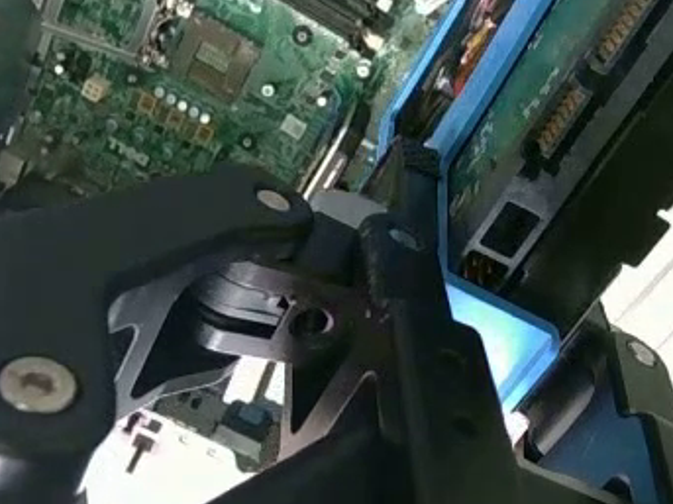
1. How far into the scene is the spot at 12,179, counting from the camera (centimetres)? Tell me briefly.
46.9 centimeters, roughly.
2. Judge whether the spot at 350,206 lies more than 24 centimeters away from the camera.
No
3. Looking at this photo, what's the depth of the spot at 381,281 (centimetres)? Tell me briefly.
About 10.9 centimeters from the camera.
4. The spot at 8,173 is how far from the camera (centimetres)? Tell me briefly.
It's 47.5 centimeters away.
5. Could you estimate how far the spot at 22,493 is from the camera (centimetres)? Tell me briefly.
That's 6.6 centimeters.
